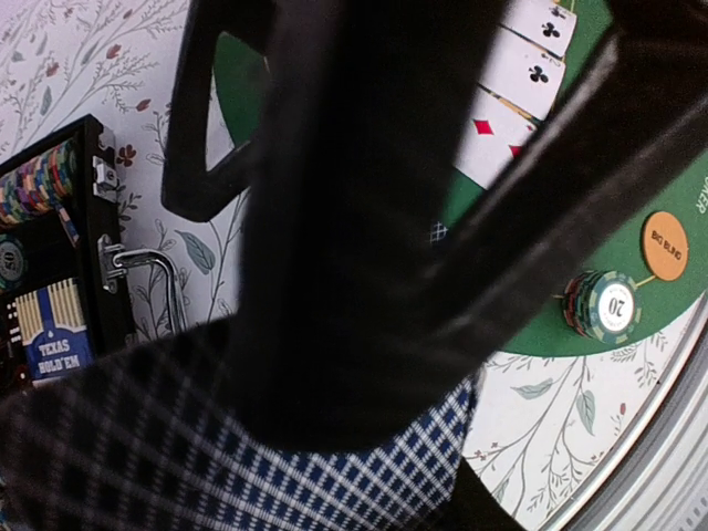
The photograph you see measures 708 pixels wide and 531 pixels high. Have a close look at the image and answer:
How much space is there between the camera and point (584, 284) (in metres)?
0.181

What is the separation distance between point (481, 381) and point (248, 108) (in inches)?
8.58

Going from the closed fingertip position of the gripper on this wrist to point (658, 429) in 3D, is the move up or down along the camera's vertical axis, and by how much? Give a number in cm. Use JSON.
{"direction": "down", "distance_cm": 7.2}

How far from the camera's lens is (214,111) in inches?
8.71

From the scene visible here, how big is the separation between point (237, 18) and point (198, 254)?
0.150 metres

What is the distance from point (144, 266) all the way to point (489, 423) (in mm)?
231

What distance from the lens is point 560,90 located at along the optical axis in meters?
0.215

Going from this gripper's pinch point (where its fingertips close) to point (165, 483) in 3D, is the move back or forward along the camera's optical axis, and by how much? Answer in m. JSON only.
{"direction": "back", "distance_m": 0.064}

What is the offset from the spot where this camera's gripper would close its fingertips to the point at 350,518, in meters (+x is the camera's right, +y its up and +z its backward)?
(0.000, 0.011, 0.043)

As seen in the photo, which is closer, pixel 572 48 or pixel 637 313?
pixel 637 313

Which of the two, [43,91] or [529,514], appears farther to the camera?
[43,91]

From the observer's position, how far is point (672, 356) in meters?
0.198

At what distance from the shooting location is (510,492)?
7.58 inches

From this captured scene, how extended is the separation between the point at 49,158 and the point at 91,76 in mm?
105

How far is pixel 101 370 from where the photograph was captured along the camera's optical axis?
0.027 metres

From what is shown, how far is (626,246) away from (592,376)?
8.9cm

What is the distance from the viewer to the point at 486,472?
0.195m

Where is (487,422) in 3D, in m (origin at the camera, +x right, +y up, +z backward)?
(0.080, -0.095, -0.199)

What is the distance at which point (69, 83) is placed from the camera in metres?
0.230

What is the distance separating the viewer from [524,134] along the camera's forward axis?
0.210m

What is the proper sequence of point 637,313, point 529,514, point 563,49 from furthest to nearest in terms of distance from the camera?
point 563,49
point 529,514
point 637,313

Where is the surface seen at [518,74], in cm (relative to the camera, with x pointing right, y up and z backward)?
(11.2, 12.4, -21.4)

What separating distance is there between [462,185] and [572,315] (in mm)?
100

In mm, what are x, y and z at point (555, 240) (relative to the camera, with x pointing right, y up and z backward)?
(19, 2, -32)

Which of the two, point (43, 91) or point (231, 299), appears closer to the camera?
point (231, 299)

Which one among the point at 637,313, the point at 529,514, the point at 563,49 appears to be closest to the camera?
the point at 637,313

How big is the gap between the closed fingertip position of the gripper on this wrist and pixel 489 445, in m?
0.145
